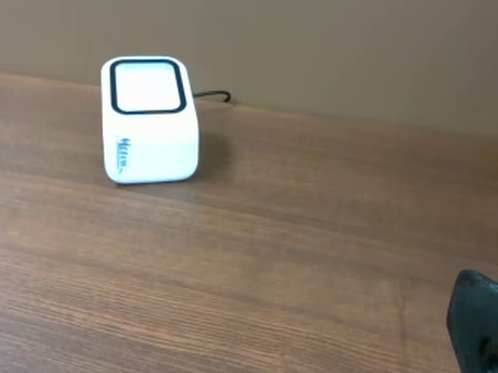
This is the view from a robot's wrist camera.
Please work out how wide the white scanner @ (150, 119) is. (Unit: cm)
8.7
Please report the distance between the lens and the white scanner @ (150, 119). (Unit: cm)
44.8
